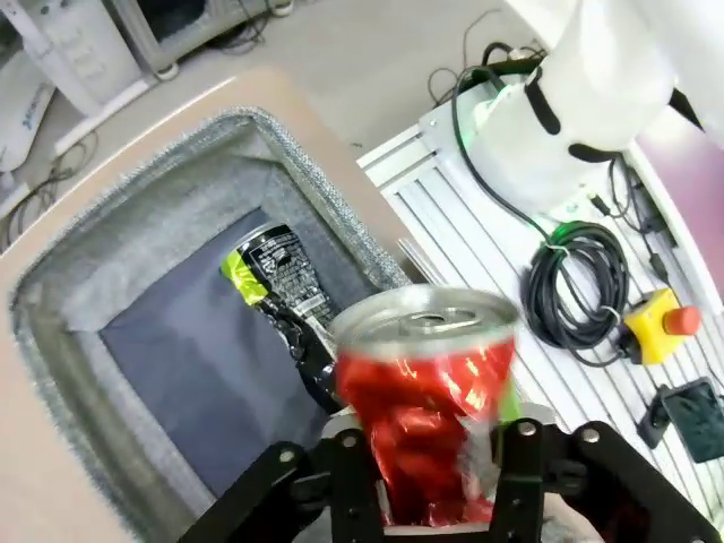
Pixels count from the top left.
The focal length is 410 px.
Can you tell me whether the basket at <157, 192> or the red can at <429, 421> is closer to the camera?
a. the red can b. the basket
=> a
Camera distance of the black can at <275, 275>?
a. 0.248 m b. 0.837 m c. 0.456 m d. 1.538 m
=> a
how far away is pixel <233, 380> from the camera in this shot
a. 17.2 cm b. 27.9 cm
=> b
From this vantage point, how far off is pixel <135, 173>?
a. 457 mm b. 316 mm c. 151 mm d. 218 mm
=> d
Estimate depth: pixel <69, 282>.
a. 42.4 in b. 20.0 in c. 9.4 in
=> c
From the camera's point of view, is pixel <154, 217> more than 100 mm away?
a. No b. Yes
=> b
